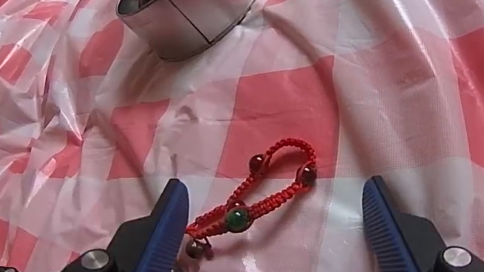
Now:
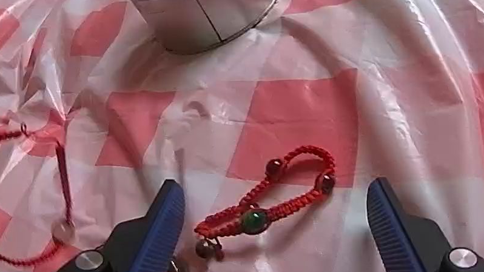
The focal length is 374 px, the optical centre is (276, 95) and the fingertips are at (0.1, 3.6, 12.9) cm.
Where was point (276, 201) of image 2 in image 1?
[261, 196]
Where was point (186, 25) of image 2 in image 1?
[172, 32]
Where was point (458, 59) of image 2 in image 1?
[433, 28]
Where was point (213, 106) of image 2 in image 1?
[200, 109]
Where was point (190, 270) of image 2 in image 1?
[187, 269]
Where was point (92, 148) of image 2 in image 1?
[103, 163]
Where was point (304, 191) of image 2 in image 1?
[286, 185]
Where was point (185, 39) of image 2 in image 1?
[174, 46]
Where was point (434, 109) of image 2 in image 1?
[409, 87]
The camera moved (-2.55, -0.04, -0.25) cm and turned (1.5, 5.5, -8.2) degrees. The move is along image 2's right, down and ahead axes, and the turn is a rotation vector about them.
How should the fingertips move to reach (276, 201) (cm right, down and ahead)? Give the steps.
Same point in image 1: (261, 196)
Lens distortion: small
Without the rotation = (261, 196) rotated by (-1.5, -5.5, 8.2) degrees = (209, 202)
Shift in x = 209 - 276 = -67 px
Pixels from centre = 209 - 276 = -67 px
Depth = (focal length * move right - pixels from centre * move ahead) / shift = (374 * (-2.55) - (-67) * (-0.25)) / (-67) = (-953.7 - 16.75) / (-67) = -970.45 / (-67) = 14.5 cm
Right of the camera = (x - centre x) * depth / focal length = (276 - 276) * 14.5 / 374 = 0.0 cm
Down from the camera = (y - centre y) * depth / focal length = (201 - 95) * 14.5 / 374 = 4.1 cm
From the fingertips = (right, down, depth) - fingertips = (0.0, 4.1, 14.5) - (0.1, 3.6, 12.9) = (-0.1, 0.5, 1.6) cm
Is that point where the fingertips would close? maybe
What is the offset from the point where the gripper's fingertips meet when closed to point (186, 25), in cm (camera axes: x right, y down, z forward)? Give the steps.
Same point in image 1: (172, 32)
Lens distortion: small
Without the rotation = (172, 32) rotated by (-1.5, -5.5, 8.2) degrees = (143, 23)
Shift in x = 143 - 186 = -43 px
Pixels from centre = 143 - 276 = -133 px
Depth = (focal length * move right - pixels from centre * move ahead) / shift = (374 * (-2.55) - (-133) * (-0.25)) / (-43) = (-953.7 - 33.25) / (-43) = -986.95 / (-43) = 23.0 cm
Right of the camera ~ -5.7 cm
Down from the camera ~ -4.5 cm
From the fingertips = (right, down, depth) - fingertips = (-5.7, -4.5, 23.0) - (0.1, 3.6, 12.9) = (-5.8, -8.1, 10.1) cm
Is that point where the fingertips would close? no
